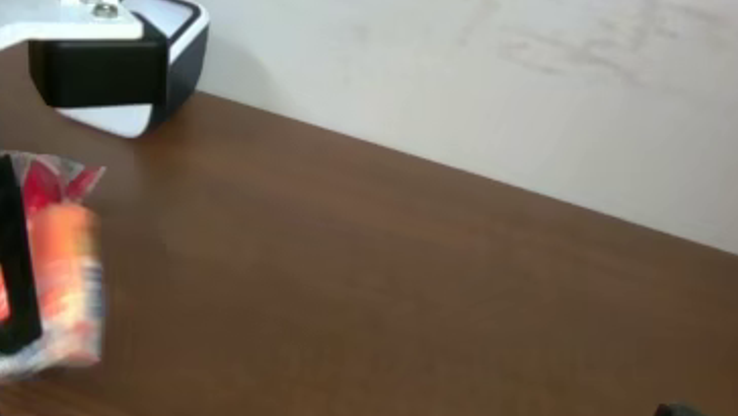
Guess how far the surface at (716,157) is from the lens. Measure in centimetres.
60 centimetres
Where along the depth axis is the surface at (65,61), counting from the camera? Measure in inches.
8 inches
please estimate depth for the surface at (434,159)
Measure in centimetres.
63 centimetres
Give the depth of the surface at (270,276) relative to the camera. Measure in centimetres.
41 centimetres
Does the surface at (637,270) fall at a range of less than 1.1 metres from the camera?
yep
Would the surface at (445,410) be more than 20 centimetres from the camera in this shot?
yep
